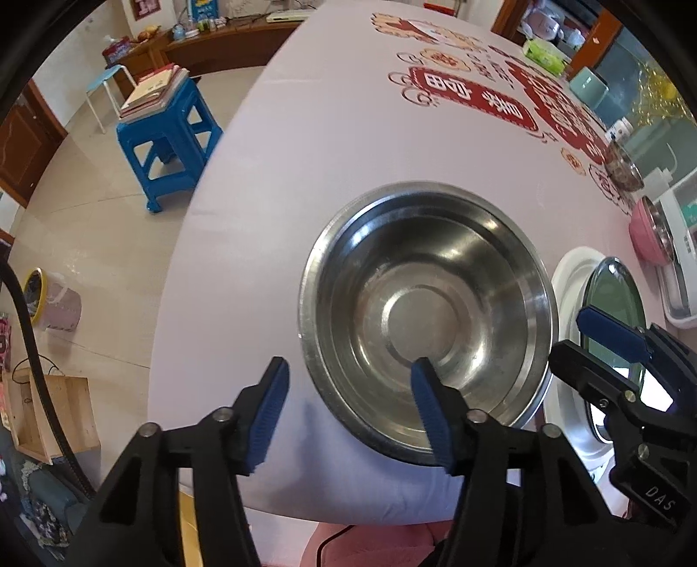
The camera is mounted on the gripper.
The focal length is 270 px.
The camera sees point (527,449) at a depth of 6.1 cm.
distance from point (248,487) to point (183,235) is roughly 18.4 cm
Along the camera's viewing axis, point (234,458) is 6.2 cm out.
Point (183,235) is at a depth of 17.3 cm.
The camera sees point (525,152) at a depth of 24.1 cm.
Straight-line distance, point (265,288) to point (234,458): 12.0 cm.
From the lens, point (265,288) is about 16.9 cm away.
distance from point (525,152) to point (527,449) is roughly 33.0 cm
